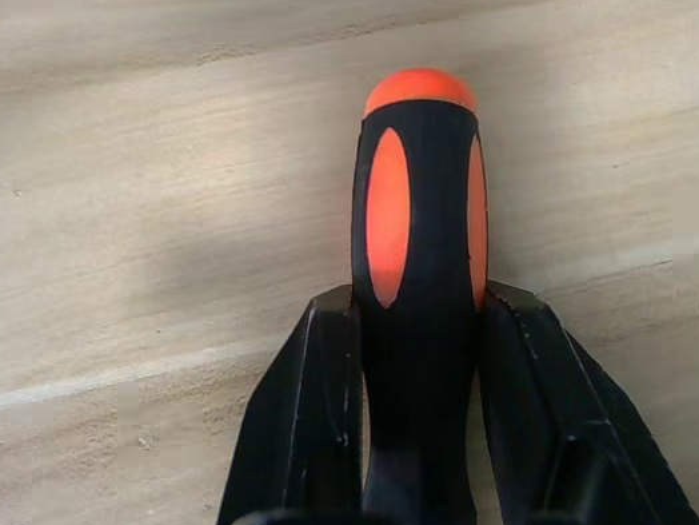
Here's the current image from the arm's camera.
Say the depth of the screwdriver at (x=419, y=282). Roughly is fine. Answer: ~0.09m.
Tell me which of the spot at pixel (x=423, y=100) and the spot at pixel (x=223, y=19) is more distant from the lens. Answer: The spot at pixel (x=223, y=19).
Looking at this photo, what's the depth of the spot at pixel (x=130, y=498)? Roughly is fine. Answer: ~0.10m.
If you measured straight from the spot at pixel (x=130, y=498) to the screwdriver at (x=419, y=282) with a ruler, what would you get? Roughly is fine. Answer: ~0.07m.
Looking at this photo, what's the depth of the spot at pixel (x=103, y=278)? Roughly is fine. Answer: ~0.11m.
